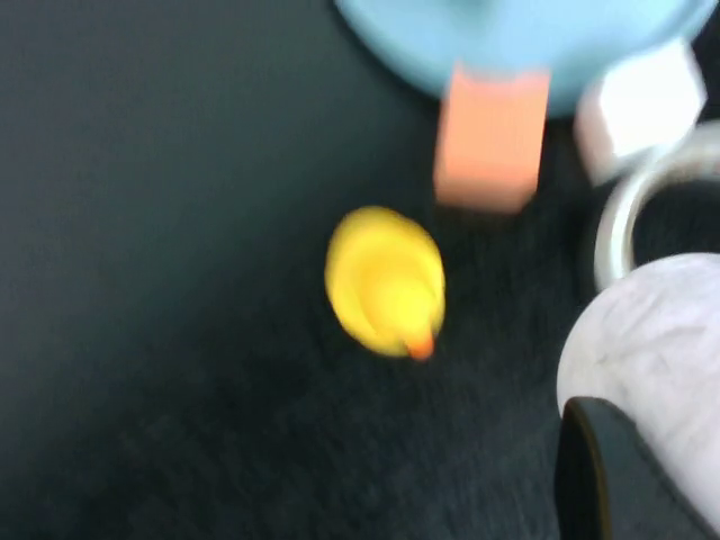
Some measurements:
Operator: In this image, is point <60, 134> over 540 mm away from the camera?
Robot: No
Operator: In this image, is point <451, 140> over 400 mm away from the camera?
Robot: No
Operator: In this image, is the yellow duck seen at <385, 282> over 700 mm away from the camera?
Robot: No
